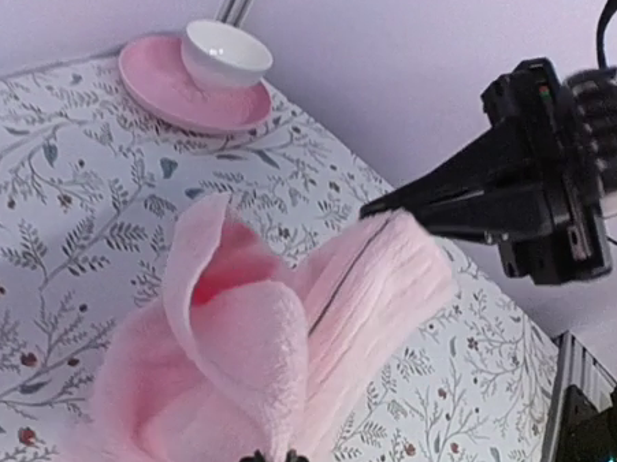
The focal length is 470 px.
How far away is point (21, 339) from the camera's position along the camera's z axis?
0.872 ft

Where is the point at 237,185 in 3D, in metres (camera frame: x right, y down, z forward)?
(-0.074, -0.048, 0.479)

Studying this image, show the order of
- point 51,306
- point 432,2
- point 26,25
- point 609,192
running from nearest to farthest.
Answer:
point 609,192
point 51,306
point 26,25
point 432,2

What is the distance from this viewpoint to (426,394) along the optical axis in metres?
0.417

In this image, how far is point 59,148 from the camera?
0.391 m

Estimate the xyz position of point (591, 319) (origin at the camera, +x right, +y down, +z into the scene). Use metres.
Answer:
(0.436, 0.132, 0.619)

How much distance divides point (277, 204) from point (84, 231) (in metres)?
0.208

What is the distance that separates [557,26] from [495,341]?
1.291 feet

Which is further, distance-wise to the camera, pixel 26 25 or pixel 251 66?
pixel 251 66

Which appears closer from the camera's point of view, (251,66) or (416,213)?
(416,213)

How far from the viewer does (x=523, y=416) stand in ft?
1.523

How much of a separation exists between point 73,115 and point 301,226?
0.266 meters

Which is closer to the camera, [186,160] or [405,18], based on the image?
[186,160]

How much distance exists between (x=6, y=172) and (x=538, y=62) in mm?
397

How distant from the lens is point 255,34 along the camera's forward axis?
0.710 meters

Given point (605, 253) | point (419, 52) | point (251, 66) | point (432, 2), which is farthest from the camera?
point (419, 52)

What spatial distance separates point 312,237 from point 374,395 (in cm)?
17.6

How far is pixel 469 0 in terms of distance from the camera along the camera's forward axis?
52.9cm

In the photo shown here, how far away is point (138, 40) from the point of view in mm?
525

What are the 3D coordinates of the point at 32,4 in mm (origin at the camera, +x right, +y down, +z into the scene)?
(-288, -243, 394)

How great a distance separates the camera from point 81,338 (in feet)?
0.953

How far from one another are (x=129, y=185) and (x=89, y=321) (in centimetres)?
14.9

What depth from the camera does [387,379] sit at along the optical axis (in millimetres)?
407
